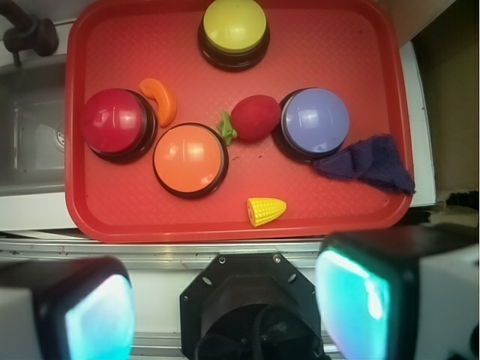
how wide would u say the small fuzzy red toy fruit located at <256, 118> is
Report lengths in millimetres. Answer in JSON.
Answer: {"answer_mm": 53}
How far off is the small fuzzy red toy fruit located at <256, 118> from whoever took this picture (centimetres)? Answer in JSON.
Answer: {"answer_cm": 25.5}
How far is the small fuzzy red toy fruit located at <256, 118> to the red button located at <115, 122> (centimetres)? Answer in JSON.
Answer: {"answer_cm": 15.0}
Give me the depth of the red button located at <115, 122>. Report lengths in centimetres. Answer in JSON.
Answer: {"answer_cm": 26.1}
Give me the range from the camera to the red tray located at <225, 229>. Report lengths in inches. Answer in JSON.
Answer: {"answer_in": 11.1}
